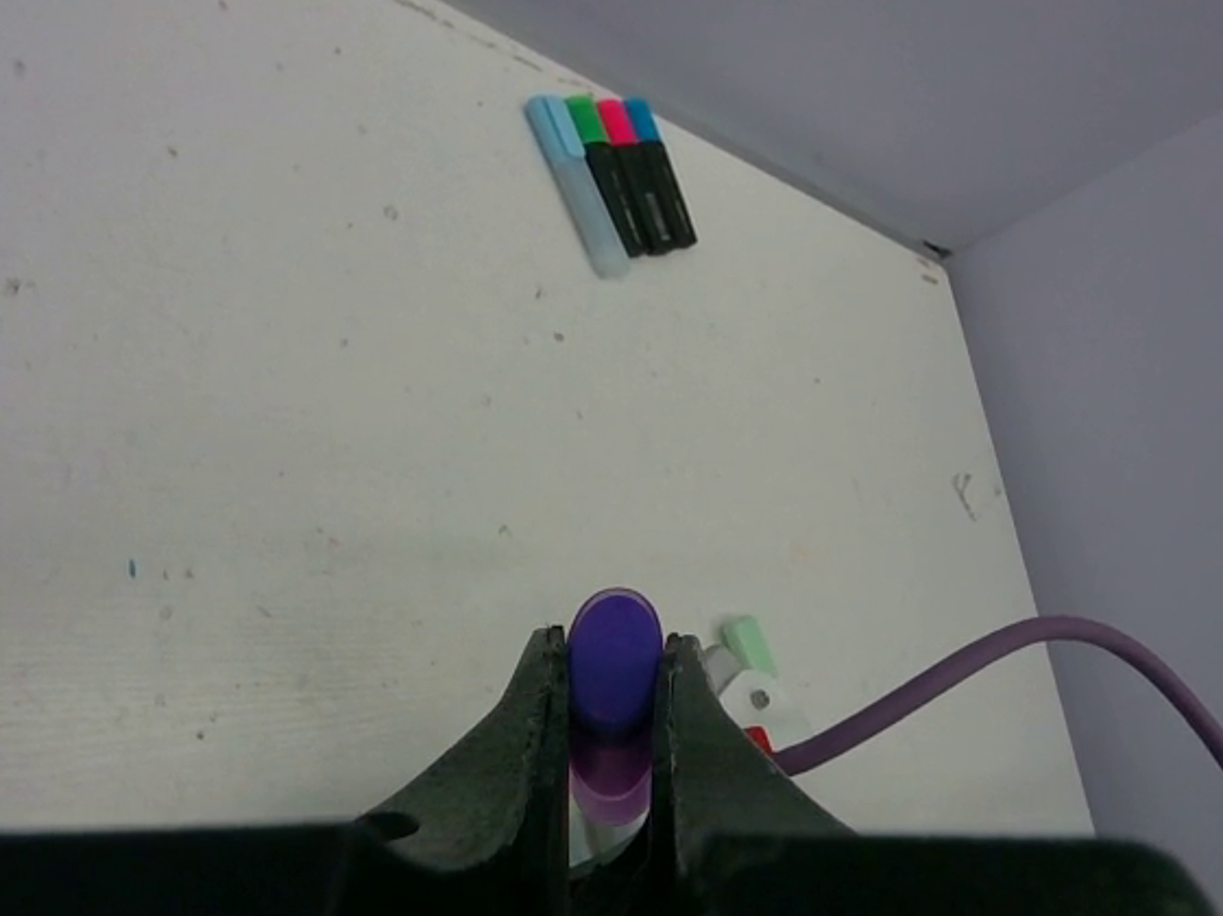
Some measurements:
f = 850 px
How far does the small purple pen cap near column 615, row 631 extend at its longest?
[a] 1.1cm
[b] 2.4cm
[c] 5.2cm
Answer:
b
How much jaw opening does the small purple pen cap near column 615, row 631 require?
[a] 6.1cm
[b] 1.3cm
[c] 2.8cm
[d] 13.4cm
Answer:
b
How far from the camera would you say the green cap near column 580, row 103 is?
[a] 14.6cm
[b] 53.6cm
[c] 28.0cm
Answer:
b
